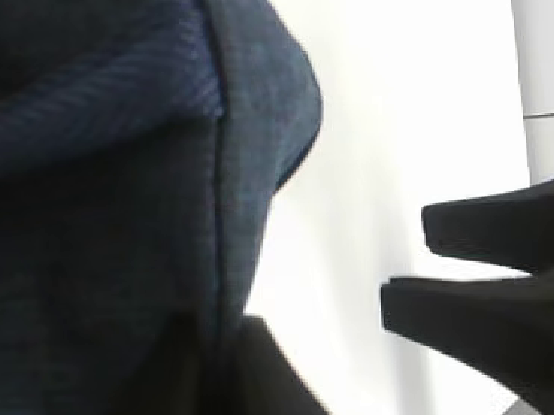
From this vantage point, how far off is the spot at pixel [397, 2]?
[a] 332 mm
[b] 602 mm
=> [b] 602 mm
depth check: the spot at pixel [51, 193] beyond the spot at pixel [371, 293]?
[a] Yes
[b] No
=> [b] No
Tell me how far into the scene the spot at pixel [405, 193] sits, measured from the camera.
[a] 243 mm
[b] 948 mm
[c] 383 mm
[d] 603 mm
=> [d] 603 mm
Between the spot at pixel [502, 24] and the spot at pixel [356, 200], which is nearer the lens?
[a] the spot at pixel [356, 200]
[b] the spot at pixel [502, 24]
=> [a] the spot at pixel [356, 200]
How far off is the spot at pixel [405, 193] from the spot at pixel [51, 193]?
[a] 510 mm
[b] 334 mm
=> [a] 510 mm
In this photo, does the spot at pixel [365, 217] lie less than 200 mm from the point the shot was taken from?
[a] Yes
[b] No
=> [b] No
How far is the spot at pixel [365, 217] to the spot at pixel [397, 2]?
[a] 181 mm
[b] 129 mm
=> [a] 181 mm
